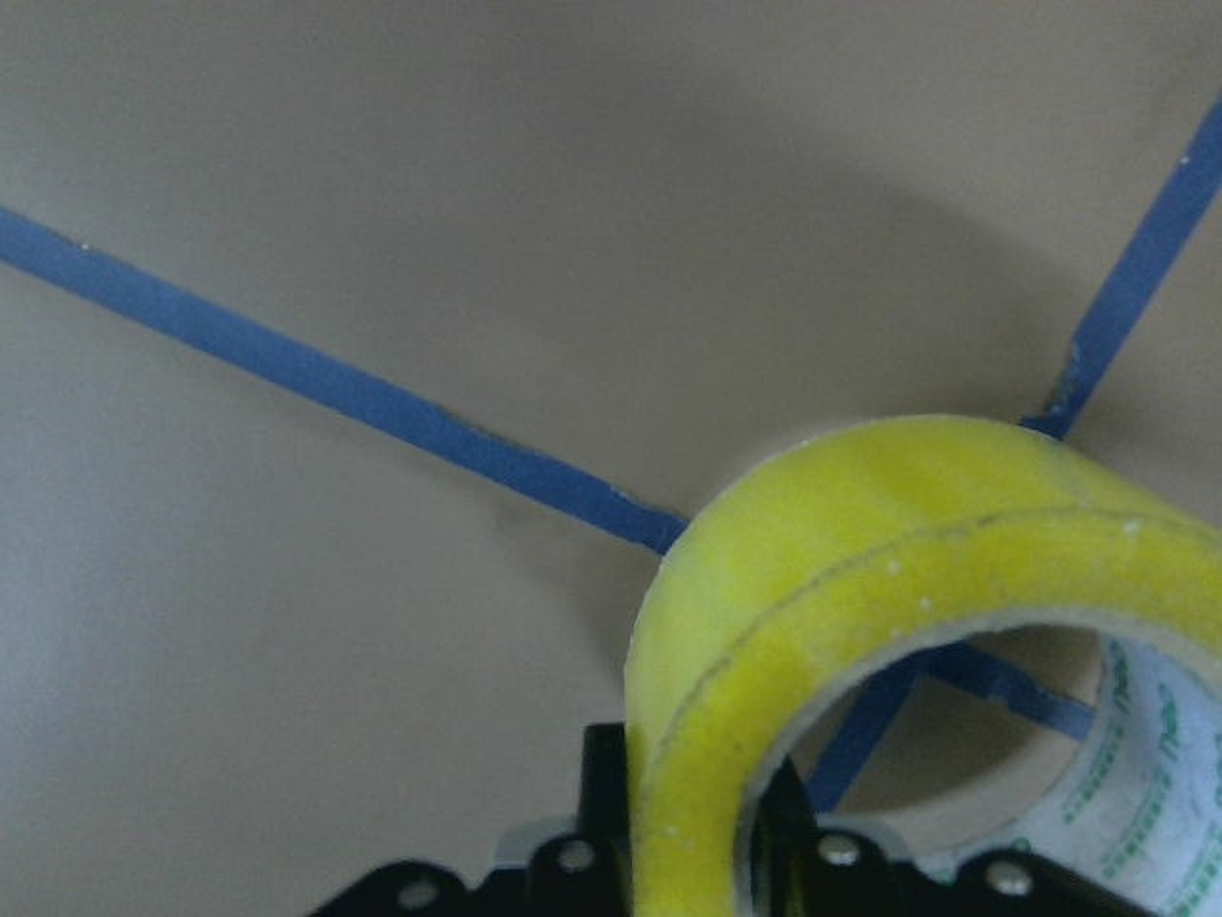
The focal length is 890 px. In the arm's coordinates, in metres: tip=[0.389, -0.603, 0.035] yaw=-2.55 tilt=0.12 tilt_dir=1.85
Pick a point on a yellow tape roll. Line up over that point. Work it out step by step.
Yellow tape roll: at (888, 539)
Where the gripper would land: (680, 778)
Offset right in the picture ≈ 0.028 m
Offset up in the picture ≈ 0.054 m
Picture right, in the arm's axes = (cos(yaw), sin(yaw)) = (cos(-2.55), sin(-2.55)) = (-0.830, -0.558)
Picture up, in the arm's axes = (-sin(yaw), cos(yaw)) = (0.558, -0.830)
Move = offset right × picture right + offset up × picture up = 0.028 × (-0.830, -0.558) + 0.054 × (0.558, -0.830) = (0.007, -0.060) m
Goal = tip + move = (0.389, -0.603) + (0.007, -0.060) = (0.396, -0.663) m
Length of the move = √(0.007² + (-0.060)²) = 0.060 m
Lined up to begin with (within 0.02 m)? 0.060 ≥ 0.02, so no
